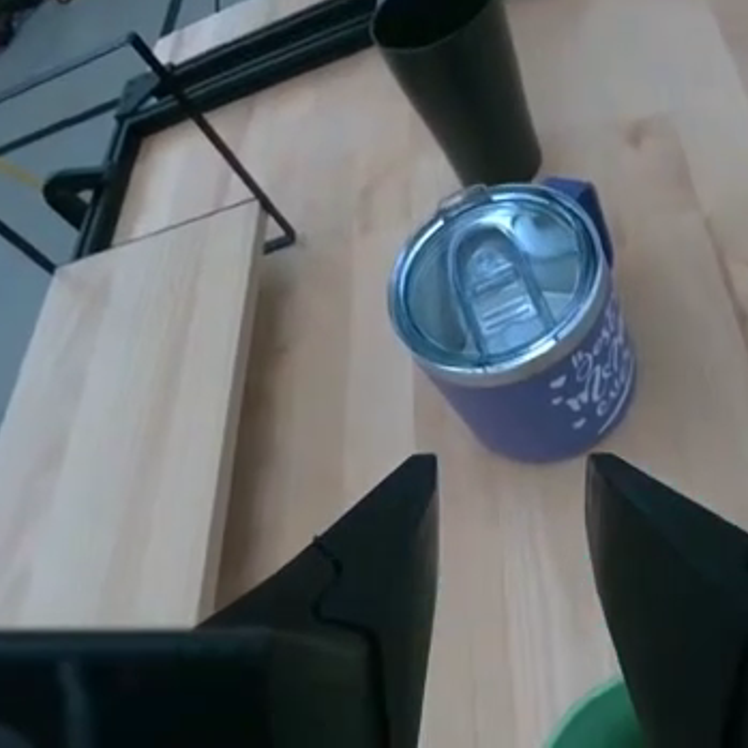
Q1. Judging by the image, which way, down or up, should the silvery lid go to reach the dark tumbler?
A1. Up

Q2. Which lateral direction should the silvery lid be displaced in so that it is horizontally centred in the frame, the camera remaining stationary?
A2. Left

Q3. gripper goes 680 millimetres forward, fingertips past the dark tumbler?
A3. Yes

